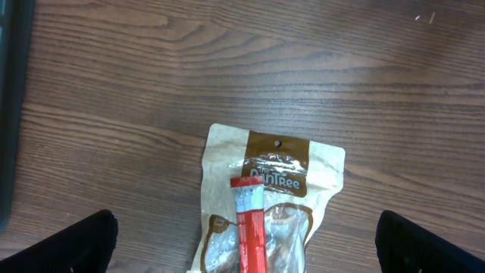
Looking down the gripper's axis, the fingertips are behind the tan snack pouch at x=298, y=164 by 156 millimeters.
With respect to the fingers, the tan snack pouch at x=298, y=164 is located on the right.
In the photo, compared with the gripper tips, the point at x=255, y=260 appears lower.
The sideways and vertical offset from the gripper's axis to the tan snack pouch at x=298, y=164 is 60 millimeters right and 71 millimeters down.
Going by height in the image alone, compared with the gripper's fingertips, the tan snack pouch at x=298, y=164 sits higher.
